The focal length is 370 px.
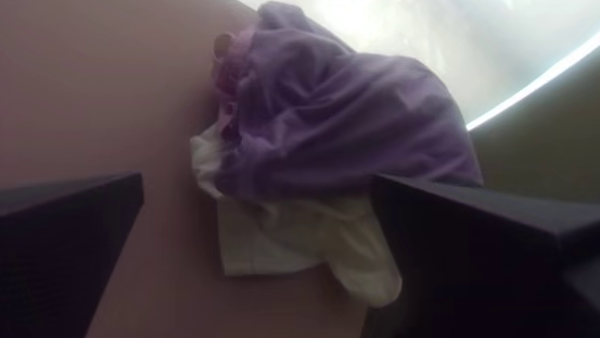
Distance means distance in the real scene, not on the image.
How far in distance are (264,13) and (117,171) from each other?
246 mm

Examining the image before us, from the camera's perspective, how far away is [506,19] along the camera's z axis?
595 mm

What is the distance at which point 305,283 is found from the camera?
44.0 centimetres

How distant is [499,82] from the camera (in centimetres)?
73.3

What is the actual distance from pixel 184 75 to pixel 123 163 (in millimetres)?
144

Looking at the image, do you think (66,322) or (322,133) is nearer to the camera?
(66,322)

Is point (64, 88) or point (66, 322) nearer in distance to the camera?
point (66, 322)

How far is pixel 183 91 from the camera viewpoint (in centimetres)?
43.8

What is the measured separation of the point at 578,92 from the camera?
0.67 metres

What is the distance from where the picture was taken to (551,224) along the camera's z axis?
0.05m

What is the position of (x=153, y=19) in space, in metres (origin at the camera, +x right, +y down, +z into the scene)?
(-0.198, -0.198, 0.446)

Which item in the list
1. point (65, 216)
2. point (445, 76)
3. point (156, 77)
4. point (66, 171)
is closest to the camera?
point (65, 216)

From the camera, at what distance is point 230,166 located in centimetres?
30.4

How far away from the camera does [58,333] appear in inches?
2.49

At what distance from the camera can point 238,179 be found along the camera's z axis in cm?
30.9

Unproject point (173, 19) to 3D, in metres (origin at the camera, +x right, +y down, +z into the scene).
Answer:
(-0.175, -0.203, 0.462)

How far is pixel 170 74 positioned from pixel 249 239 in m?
0.23

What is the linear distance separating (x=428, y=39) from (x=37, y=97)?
26.73 inches

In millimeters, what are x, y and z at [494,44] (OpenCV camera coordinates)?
(401, -229, 653)

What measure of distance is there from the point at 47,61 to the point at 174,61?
0.17 metres

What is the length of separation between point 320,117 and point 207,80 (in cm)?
18.7

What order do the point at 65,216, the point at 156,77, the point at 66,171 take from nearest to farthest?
the point at 65,216
the point at 66,171
the point at 156,77

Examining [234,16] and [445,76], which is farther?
[445,76]
